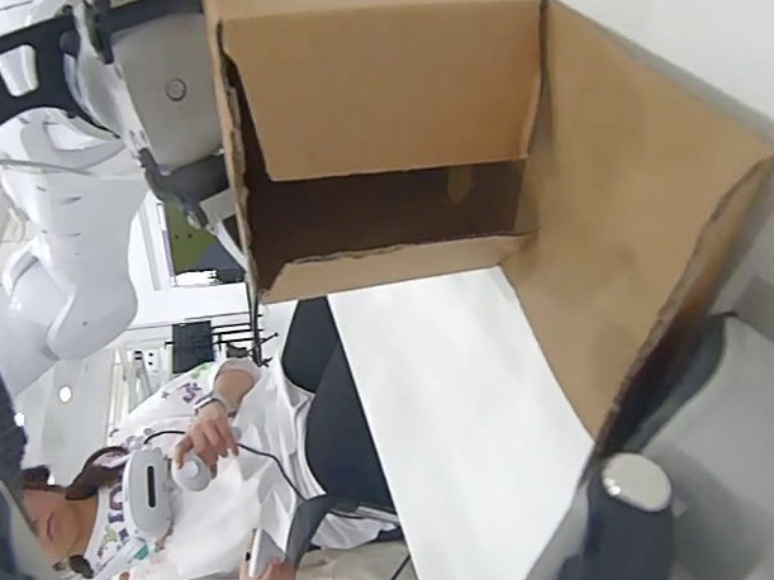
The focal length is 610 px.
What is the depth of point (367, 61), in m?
0.134
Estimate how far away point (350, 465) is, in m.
0.861
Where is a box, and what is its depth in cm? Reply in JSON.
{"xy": [419, 117], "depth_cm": 14.3}
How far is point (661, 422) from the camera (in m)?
0.082
